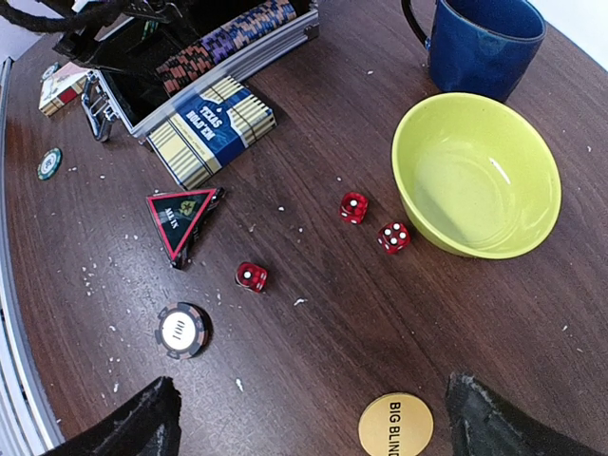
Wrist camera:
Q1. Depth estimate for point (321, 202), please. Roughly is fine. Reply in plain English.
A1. The range from the camera to point (321, 202) is 23 centimetres.

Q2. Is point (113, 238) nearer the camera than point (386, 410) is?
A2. Nope.

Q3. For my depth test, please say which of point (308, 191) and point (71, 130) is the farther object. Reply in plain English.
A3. Comparing point (308, 191) with point (71, 130), the object at greater depth is point (71, 130).

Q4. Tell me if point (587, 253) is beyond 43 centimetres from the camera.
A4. Nope.

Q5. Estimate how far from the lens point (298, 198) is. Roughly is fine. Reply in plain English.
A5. Point (298, 198) lies at roughly 23 centimetres from the camera.

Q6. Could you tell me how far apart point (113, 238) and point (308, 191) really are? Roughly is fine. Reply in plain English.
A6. The Euclidean distance from point (113, 238) to point (308, 191) measures 17 centimetres.

